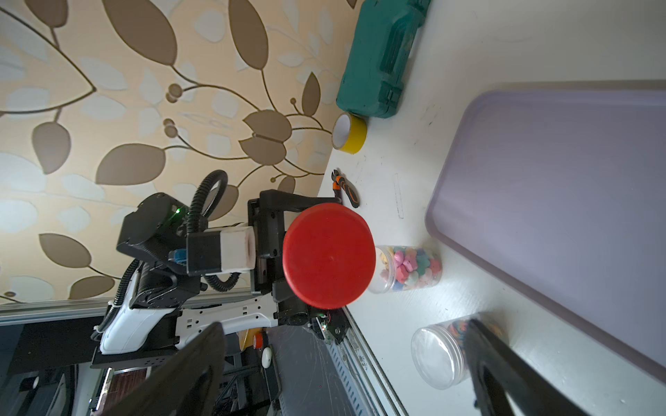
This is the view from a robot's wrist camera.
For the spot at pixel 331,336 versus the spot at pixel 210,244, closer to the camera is the spot at pixel 210,244.
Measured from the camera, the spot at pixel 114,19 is 46 cm away.
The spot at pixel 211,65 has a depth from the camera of 56 cm.
